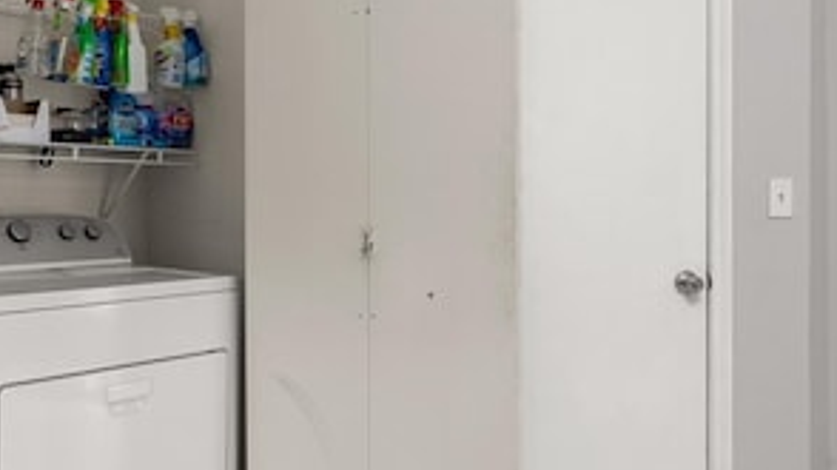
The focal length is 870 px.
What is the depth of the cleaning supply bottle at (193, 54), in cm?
280.1
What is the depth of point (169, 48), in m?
2.758
